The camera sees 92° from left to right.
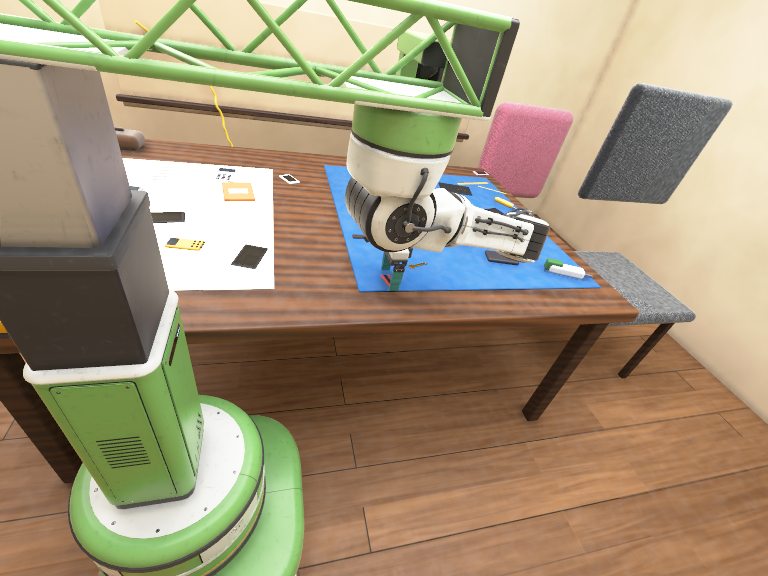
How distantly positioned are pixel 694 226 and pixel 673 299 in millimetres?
832

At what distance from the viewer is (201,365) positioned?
65.45 inches

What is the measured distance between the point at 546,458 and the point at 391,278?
113.1 centimetres

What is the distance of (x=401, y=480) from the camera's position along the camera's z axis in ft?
4.64

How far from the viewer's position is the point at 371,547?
122.6cm

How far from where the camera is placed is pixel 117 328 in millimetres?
493

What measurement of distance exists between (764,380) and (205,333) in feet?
8.88

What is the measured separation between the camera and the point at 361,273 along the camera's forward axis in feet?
3.84

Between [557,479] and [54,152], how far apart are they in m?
1.80

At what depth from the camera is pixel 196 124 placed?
2.51 m

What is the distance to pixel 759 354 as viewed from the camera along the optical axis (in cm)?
199.7

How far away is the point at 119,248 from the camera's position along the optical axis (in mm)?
448

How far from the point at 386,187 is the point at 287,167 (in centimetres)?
141.1

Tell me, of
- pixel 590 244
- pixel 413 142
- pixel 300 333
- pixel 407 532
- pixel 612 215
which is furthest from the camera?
pixel 590 244

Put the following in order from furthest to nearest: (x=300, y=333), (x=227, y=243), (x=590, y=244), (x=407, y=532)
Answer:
(x=590, y=244) > (x=407, y=532) > (x=227, y=243) > (x=300, y=333)

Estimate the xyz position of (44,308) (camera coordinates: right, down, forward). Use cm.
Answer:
(-41.1, 2.5, 45.1)

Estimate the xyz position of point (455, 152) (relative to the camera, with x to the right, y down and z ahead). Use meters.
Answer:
(0.589, -1.116, 3.068)

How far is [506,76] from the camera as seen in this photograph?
9.110 ft

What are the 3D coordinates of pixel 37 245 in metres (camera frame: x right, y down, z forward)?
(-0.388, -0.048, 0.417)

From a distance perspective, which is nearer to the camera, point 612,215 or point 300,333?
point 300,333

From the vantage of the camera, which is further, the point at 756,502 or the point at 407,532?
the point at 756,502

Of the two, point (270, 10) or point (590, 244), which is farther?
point (590, 244)

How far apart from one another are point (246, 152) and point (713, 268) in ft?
8.84
